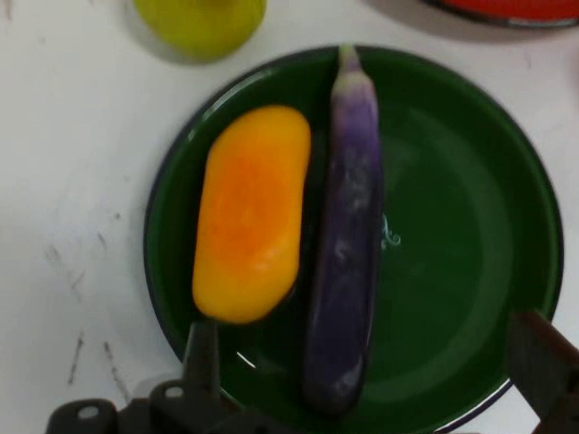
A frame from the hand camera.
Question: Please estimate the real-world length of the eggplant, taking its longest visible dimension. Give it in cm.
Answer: 17.9cm.

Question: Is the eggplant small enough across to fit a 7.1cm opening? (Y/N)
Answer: Y.

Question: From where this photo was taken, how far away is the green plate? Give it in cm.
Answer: 36.7cm.

